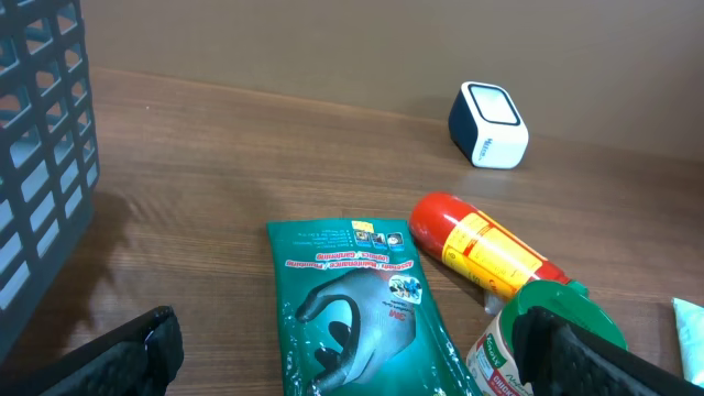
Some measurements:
Input: How far across, left or right, is the glove packet at pixel column 365, row 341 from the jaws in mm?
Output: right: 9
Input: By how much should the gripper move forward to bring its tips level with the glove packet at pixel column 365, row 341 in mm? Leave out the unit.
Output: 109
Input: What vertical jog, in the tool frame, puts the fingertips in line with the glove packet at pixel column 365, row 341 in mm?
Output: down: 126
